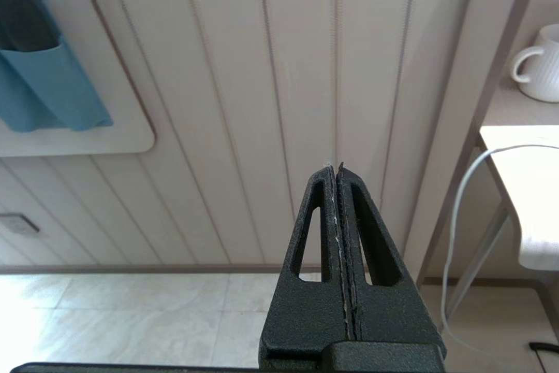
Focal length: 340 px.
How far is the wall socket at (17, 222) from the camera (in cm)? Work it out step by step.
Physical size ≈ 10.0 cm
Edges: (6, 213), (33, 236)
Size in the image = √((33 - 6)² + (236 - 213)²) = 35 px
Distance from the camera = focal length × physical size / size in the image = 340 × 10.0 / 35 = 97.1 cm
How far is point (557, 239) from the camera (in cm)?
38.4
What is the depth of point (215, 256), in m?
1.089
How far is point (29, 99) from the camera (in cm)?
64.2
